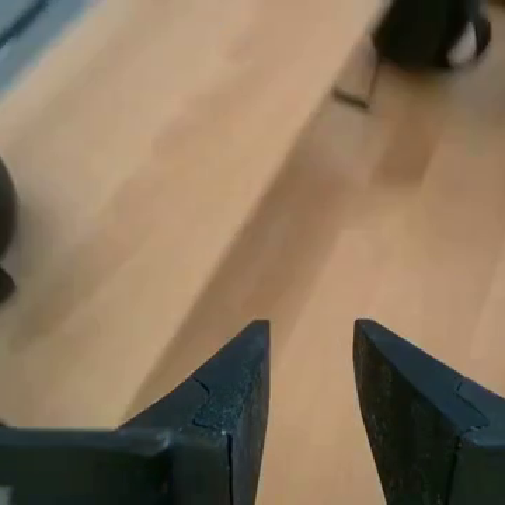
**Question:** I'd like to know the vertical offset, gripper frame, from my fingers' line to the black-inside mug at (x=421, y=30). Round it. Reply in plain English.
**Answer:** Estimate: 11 centimetres up.

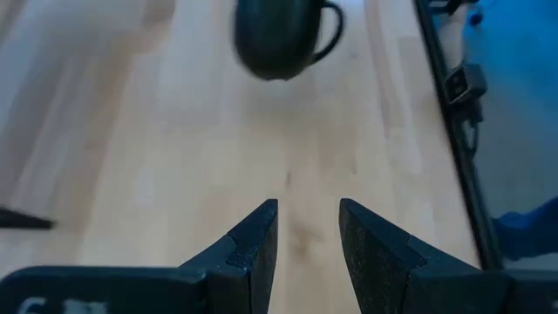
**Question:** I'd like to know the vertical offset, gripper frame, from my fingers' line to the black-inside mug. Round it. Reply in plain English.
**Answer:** Estimate: 9 centimetres up.

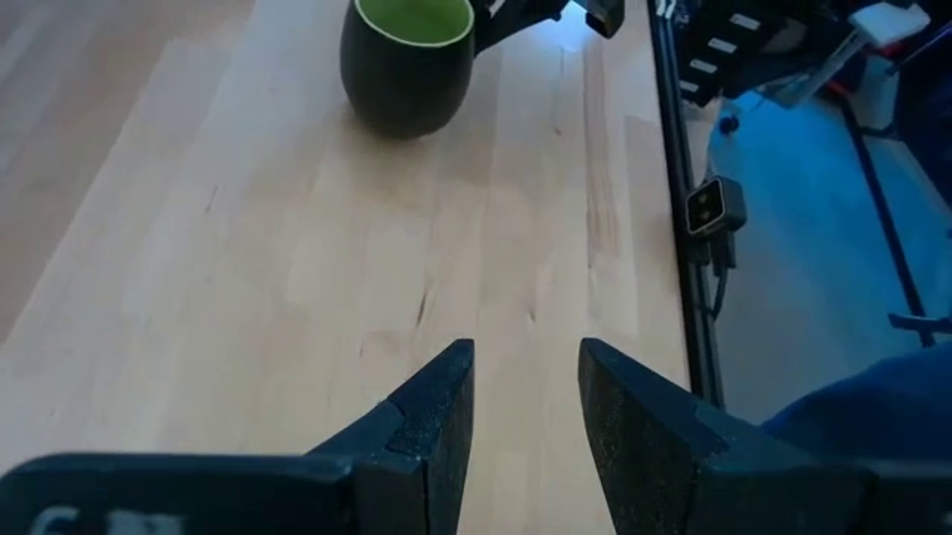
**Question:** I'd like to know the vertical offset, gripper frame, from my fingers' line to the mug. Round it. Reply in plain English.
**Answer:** Estimate: 5 centimetres up.

